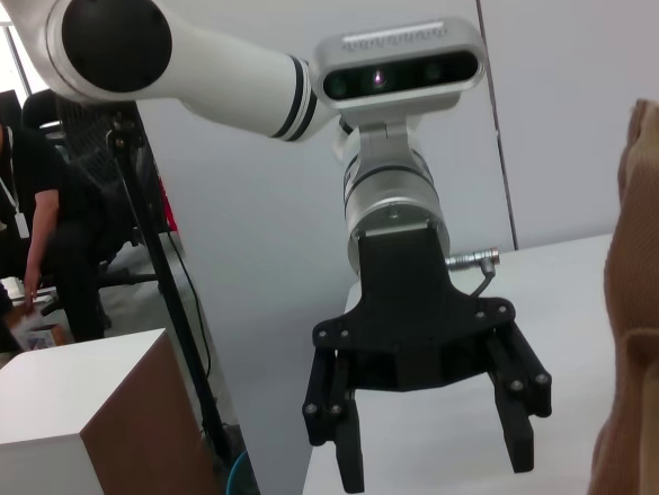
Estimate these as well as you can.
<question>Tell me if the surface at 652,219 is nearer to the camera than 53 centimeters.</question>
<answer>Yep.</answer>
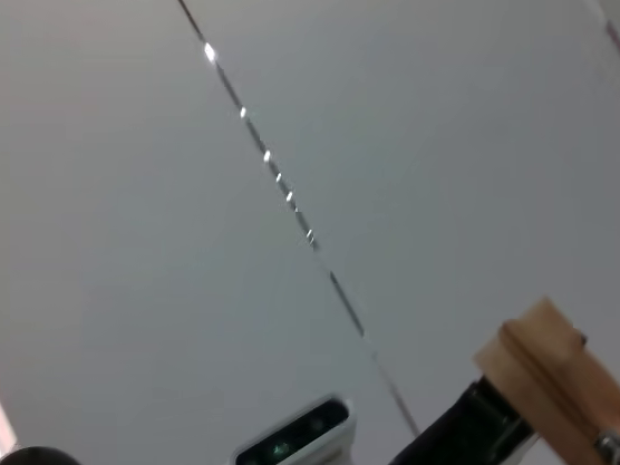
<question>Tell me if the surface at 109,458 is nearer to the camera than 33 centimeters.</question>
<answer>Nope.</answer>
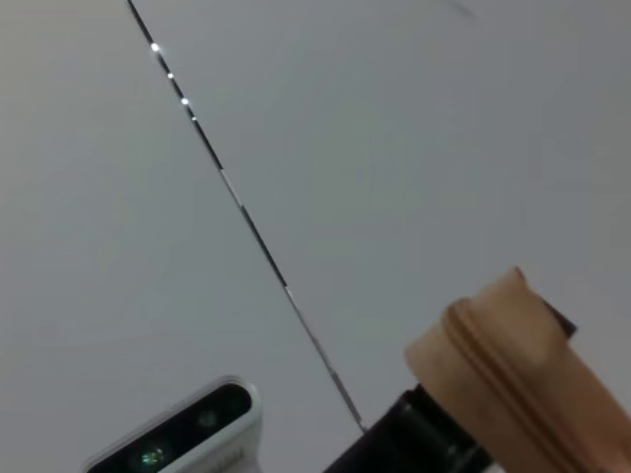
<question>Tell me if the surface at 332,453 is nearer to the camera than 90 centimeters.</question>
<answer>Yep.</answer>
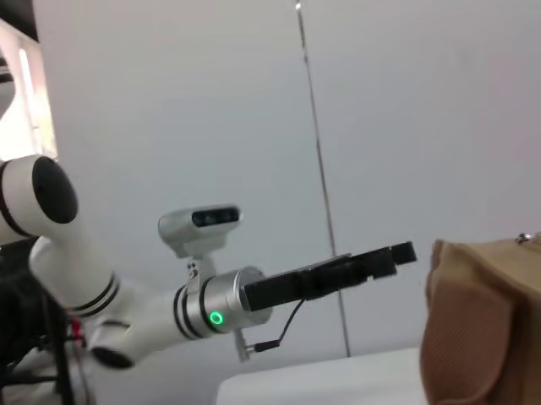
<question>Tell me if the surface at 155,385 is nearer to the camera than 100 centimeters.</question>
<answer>Yep.</answer>
